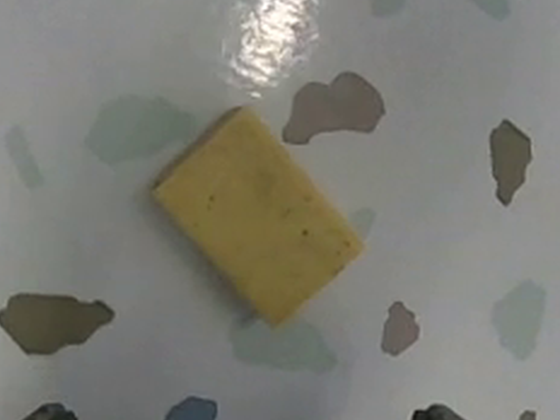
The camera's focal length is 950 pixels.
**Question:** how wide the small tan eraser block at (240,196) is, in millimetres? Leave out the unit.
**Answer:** 22

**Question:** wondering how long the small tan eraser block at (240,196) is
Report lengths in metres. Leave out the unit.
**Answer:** 0.033

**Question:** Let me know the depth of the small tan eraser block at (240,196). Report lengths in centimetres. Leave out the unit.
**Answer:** 15.8

